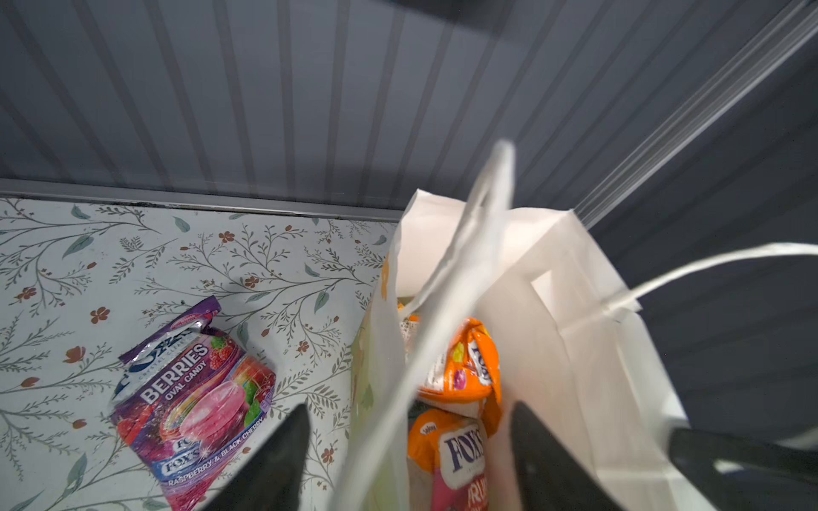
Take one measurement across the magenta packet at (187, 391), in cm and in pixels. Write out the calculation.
Physical size ~ 12.9 cm
Opposite edges: (148, 337), (234, 456)
Size in pixels = sqrt((234 - 148)**2 + (456 - 337)**2) = 147 px
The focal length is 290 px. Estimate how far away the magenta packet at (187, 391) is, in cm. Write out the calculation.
Depth = focal length * physical size / size in pixels = 290 * 12.9 / 147 = 25.4 cm
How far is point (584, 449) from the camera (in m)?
0.171
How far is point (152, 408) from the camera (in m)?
0.230
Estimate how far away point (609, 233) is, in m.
0.590
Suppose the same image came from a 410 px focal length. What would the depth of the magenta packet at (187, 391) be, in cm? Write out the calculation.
Depth = focal length * physical size / size in pixels = 410 * 12.9 / 147 = 36.0 cm
